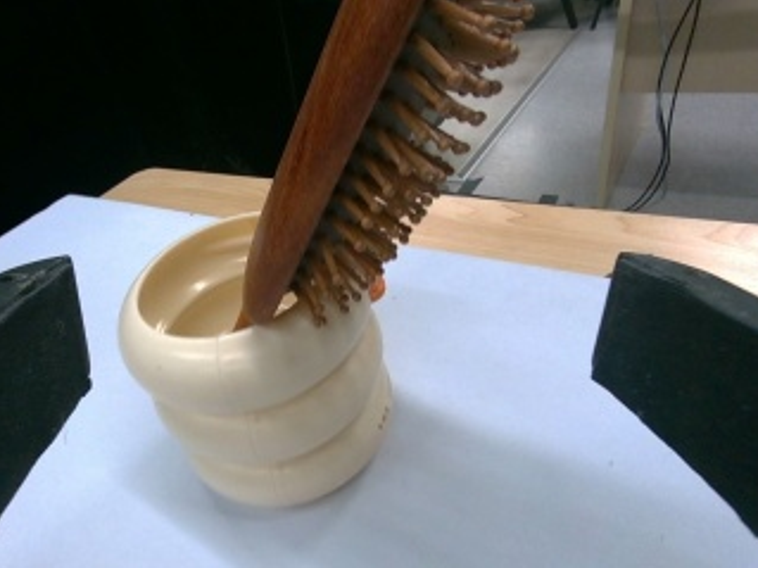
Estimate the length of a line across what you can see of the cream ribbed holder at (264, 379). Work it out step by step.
True size ~ 12.6 cm
Edges: (193, 234), (354, 476)
Size in pixels = sqrt((354 - 193)**2 + (476 - 234)**2) = 291 px
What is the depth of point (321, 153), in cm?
12.2
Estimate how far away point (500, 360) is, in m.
0.262
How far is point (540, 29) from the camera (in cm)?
288.2
